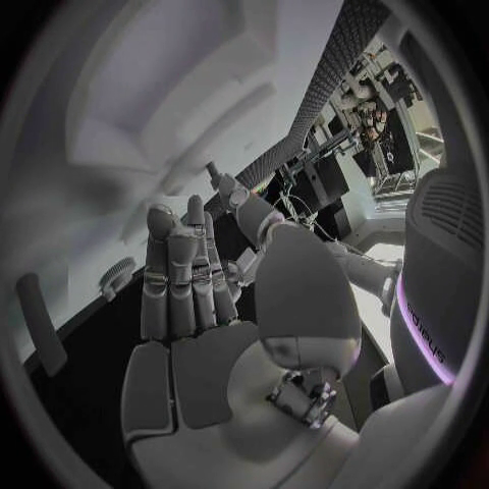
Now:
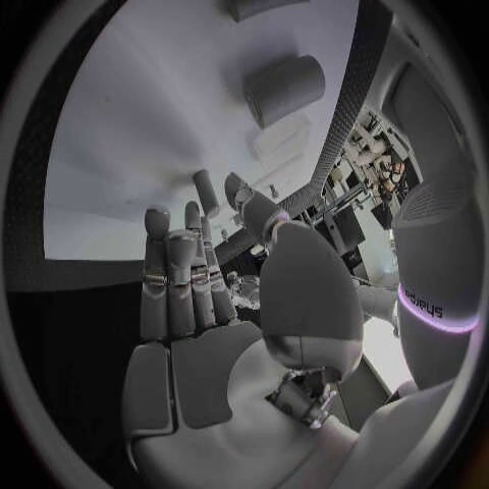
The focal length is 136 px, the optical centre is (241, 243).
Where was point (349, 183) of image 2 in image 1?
[332, 129]
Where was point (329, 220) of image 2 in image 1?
[310, 170]
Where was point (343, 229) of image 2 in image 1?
[326, 179]
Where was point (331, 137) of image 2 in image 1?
[328, 62]
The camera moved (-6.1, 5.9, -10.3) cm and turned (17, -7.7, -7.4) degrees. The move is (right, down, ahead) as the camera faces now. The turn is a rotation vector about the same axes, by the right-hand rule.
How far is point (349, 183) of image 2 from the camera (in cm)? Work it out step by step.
In image 1: (332, 129)
Lens distortion: too large to triangulate
Depth ≈ 112.9 cm
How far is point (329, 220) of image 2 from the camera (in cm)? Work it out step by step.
In image 1: (310, 170)
Lens distortion: too large to triangulate
Depth ≈ 104.5 cm
